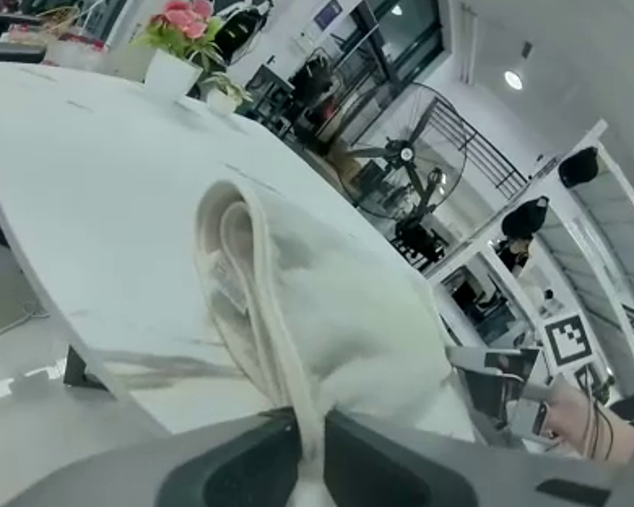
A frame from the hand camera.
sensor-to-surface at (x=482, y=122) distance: 5.81 m
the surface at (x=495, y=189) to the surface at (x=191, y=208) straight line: 7.77 m
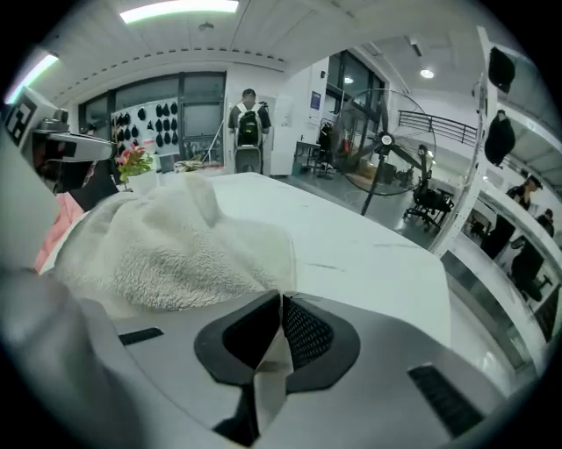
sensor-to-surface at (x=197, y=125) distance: 2.11 m
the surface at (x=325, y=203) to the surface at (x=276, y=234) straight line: 0.22 m
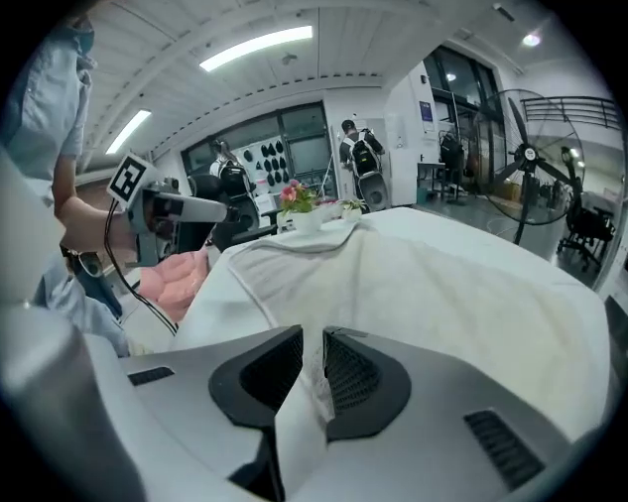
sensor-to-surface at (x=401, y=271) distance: 0.22 m
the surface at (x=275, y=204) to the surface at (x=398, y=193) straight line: 2.36 m
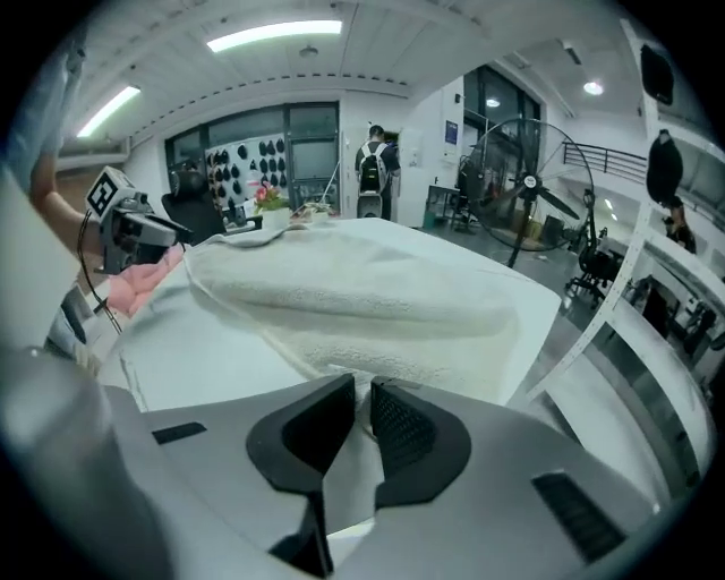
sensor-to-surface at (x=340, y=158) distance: 2.47 m
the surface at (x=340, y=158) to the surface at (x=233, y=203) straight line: 2.17 m
